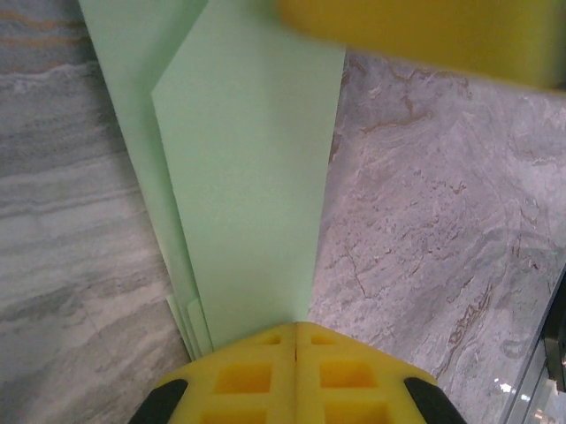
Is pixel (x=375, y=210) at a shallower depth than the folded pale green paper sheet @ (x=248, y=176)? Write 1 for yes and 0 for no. 0
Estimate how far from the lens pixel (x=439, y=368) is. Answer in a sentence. I'd estimate 6 inches.
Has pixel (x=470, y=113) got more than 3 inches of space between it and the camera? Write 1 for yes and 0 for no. 1
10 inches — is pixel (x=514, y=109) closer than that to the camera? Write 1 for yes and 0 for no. 1
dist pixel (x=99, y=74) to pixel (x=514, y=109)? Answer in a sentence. It comes to 9 inches.
